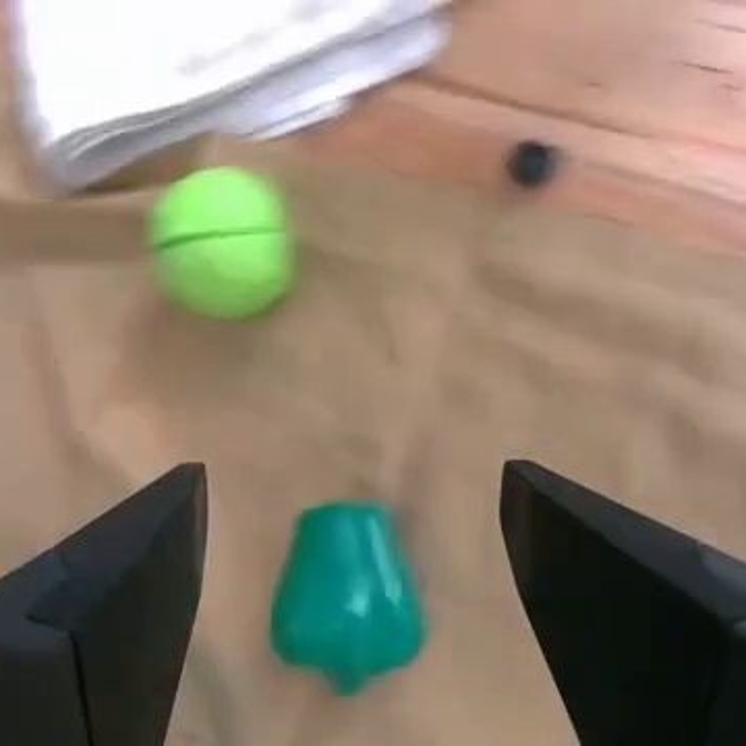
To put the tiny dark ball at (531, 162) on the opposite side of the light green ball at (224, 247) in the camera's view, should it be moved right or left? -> left
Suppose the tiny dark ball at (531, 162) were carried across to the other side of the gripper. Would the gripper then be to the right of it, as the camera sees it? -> yes
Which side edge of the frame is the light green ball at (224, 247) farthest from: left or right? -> right
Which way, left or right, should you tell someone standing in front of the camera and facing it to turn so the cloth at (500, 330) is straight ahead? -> left
